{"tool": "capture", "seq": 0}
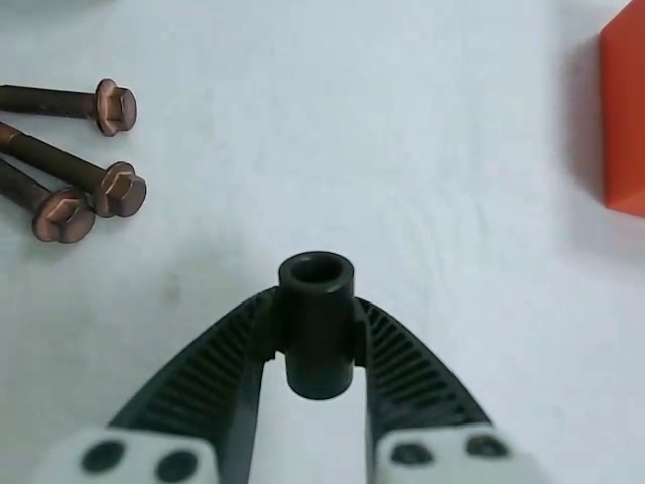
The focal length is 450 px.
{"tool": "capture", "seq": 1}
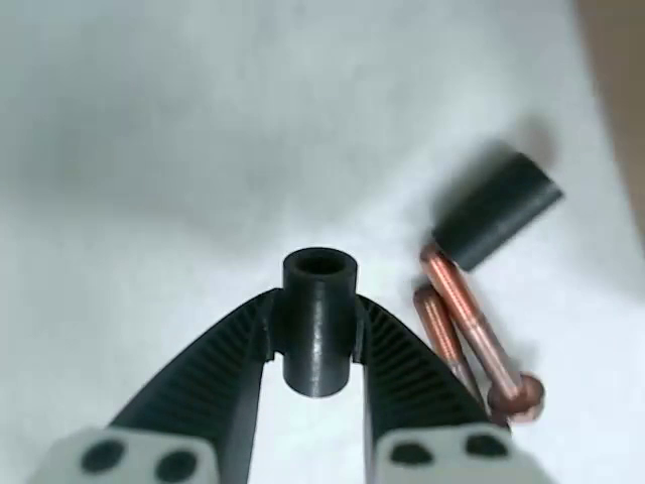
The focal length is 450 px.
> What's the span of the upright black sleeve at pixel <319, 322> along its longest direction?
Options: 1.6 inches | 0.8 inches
1.6 inches
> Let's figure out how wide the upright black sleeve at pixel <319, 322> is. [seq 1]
1.0 inches
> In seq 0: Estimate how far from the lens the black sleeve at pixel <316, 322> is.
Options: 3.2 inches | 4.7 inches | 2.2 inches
4.7 inches
